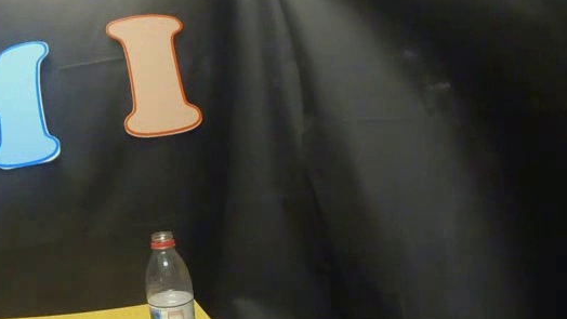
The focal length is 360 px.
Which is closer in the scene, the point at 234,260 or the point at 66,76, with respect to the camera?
the point at 66,76

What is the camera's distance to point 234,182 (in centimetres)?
69.9

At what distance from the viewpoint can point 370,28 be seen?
2.024 feet

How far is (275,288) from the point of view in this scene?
2.285ft

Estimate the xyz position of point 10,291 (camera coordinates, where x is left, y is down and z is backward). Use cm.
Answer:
(51.4, 29.9, -47.5)

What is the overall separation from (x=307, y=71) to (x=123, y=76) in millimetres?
358

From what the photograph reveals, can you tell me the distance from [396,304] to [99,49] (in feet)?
2.519

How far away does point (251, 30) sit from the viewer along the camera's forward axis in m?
0.727

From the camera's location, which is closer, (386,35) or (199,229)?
(386,35)

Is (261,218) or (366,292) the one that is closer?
(366,292)

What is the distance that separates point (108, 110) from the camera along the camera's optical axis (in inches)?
23.22

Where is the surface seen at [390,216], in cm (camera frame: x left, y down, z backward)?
(-18.7, 9.7, -56.6)

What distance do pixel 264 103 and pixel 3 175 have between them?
0.549 m

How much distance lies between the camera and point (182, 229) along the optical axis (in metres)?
0.652

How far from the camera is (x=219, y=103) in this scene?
695 mm

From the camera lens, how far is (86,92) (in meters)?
0.575

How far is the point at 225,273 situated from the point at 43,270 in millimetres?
383

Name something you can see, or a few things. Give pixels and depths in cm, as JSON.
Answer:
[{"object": "bottle", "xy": [171, 303], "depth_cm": 36.9}]
